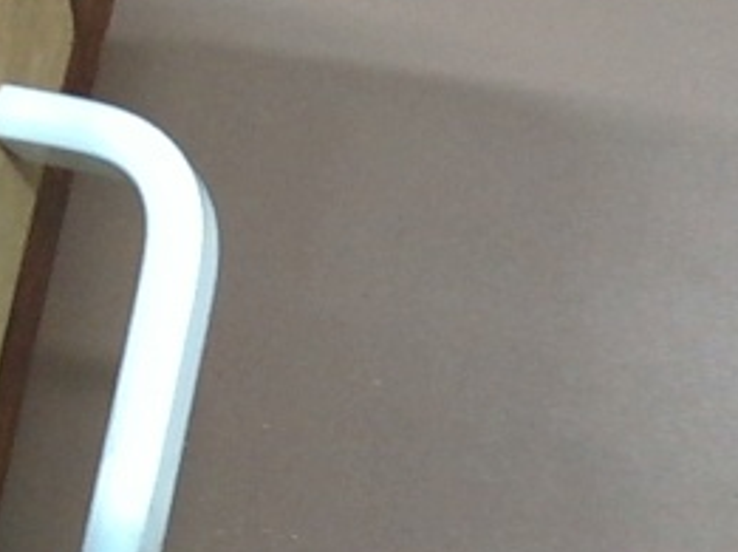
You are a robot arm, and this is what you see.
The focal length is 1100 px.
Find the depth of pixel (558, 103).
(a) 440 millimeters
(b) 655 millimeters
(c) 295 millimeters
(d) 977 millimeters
(c)
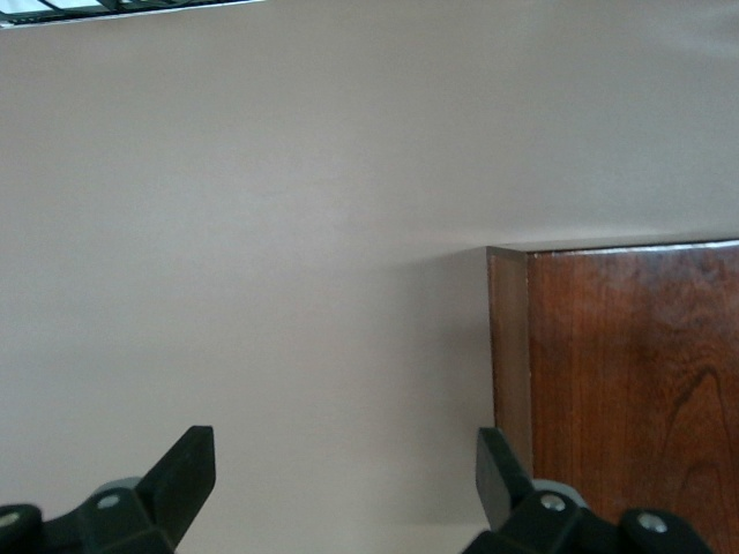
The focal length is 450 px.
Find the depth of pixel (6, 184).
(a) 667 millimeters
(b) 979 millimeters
(a)
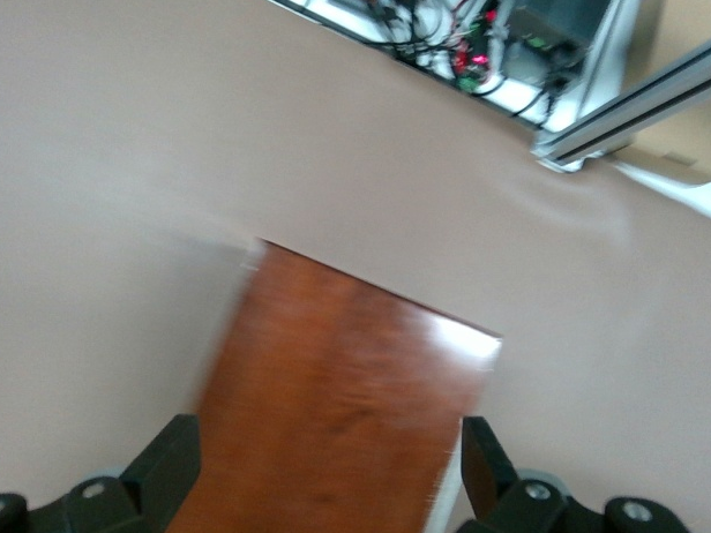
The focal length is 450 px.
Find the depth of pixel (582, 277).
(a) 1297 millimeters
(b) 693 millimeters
(b)
